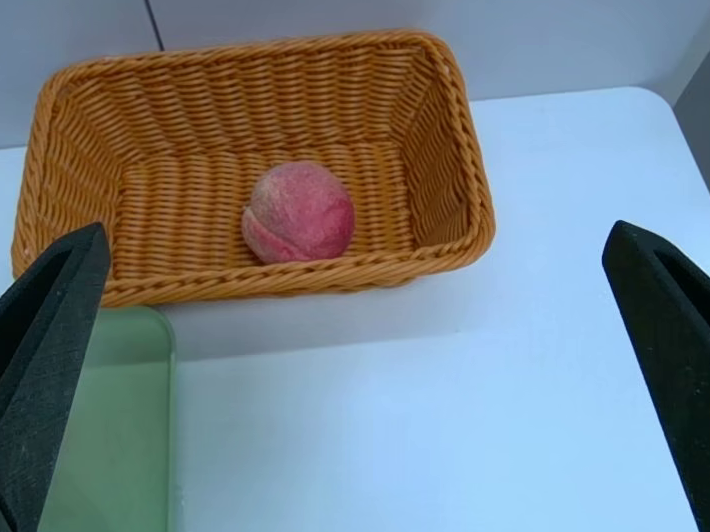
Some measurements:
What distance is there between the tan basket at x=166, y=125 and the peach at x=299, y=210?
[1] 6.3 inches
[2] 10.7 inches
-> [1] 6.3 inches
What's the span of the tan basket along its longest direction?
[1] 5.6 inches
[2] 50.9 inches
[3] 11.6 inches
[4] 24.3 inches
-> [3] 11.6 inches
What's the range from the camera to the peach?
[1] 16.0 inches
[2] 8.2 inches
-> [1] 16.0 inches
